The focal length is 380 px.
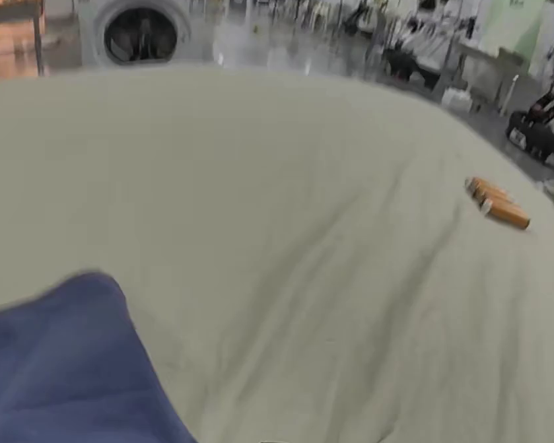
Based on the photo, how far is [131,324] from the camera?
193 mm

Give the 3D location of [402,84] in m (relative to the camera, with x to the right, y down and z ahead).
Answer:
(1.535, -1.644, 4.264)

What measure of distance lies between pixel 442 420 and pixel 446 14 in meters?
5.002

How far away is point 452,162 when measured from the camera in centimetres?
57.8

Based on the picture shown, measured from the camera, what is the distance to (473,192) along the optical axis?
0.494 metres

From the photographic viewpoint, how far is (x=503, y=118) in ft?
14.394

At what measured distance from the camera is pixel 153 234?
0.925ft

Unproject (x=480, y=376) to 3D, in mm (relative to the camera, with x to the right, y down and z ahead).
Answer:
(153, 102, 235)

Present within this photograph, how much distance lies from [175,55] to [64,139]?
1.515 m

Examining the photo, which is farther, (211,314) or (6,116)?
(6,116)

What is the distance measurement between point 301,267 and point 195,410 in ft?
0.459

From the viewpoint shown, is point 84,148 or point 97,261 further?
point 84,148

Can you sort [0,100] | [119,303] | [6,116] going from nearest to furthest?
[119,303] → [6,116] → [0,100]

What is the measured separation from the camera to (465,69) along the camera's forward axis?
553.8 centimetres

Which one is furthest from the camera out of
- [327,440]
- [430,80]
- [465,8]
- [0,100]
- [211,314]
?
[465,8]

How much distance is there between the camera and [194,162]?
0.391 m

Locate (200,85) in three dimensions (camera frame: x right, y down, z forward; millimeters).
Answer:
(-126, -246, 640)

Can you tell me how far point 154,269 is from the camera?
0.251 meters

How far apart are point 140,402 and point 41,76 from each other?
2.447 feet

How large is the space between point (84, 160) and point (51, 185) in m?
0.058

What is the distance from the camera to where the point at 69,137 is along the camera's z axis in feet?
1.329

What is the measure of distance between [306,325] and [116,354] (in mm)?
122
